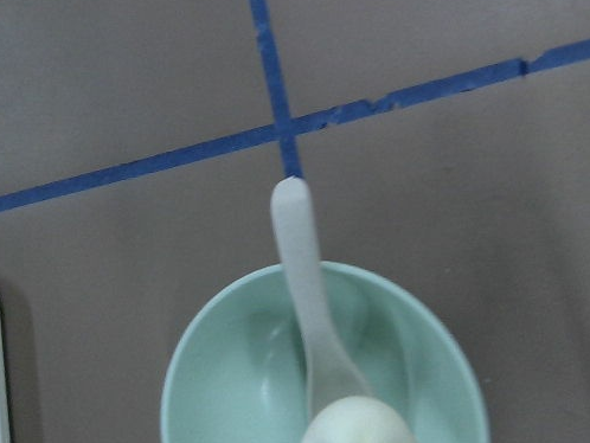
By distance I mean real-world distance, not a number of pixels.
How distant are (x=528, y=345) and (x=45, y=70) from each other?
0.323m

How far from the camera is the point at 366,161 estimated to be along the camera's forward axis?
28.6 cm

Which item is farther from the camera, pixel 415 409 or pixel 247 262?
pixel 247 262

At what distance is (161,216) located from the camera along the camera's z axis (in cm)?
31.7

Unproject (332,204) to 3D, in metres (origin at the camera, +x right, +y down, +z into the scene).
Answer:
(0.020, -0.009, 0.289)

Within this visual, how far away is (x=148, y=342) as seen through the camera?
314 mm

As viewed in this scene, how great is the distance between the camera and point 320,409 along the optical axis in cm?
27.5

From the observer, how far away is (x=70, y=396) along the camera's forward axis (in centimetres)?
32.5

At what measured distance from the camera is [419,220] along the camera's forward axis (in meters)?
0.276

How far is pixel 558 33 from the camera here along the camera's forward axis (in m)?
0.263

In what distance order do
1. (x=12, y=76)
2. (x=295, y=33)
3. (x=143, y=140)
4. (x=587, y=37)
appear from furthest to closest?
(x=12, y=76)
(x=143, y=140)
(x=295, y=33)
(x=587, y=37)

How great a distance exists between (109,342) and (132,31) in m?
0.186

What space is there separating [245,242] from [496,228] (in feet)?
0.429

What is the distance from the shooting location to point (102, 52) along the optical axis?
1.108ft

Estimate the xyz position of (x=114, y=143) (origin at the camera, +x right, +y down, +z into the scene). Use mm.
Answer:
(-108, -47, 330)

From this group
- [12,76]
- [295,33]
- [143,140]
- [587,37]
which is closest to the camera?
[587,37]

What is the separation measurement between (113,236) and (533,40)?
0.253 m

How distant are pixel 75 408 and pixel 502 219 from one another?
259mm

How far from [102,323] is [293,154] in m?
0.148

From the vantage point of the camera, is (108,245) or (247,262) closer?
(247,262)

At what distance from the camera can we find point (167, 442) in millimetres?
248

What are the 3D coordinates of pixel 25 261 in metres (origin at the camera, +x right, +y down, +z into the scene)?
(-0.165, 0.024, 0.341)
